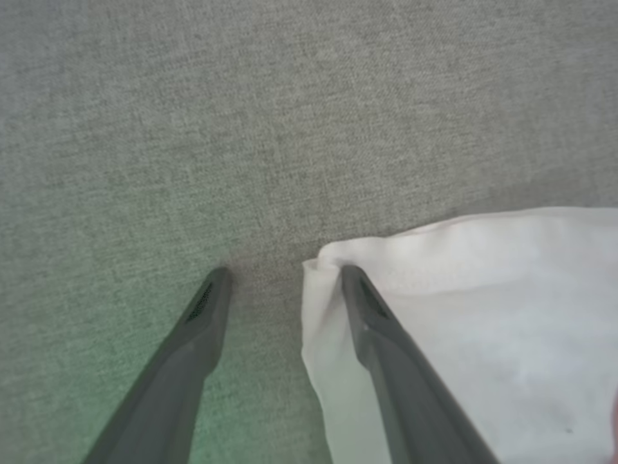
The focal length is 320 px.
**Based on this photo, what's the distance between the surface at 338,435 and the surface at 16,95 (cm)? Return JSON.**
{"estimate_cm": 16.0}

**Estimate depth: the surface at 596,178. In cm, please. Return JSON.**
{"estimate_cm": 12.1}

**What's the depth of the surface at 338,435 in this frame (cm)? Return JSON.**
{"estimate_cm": 11.0}

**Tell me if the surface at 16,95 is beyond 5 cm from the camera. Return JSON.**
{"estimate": true}

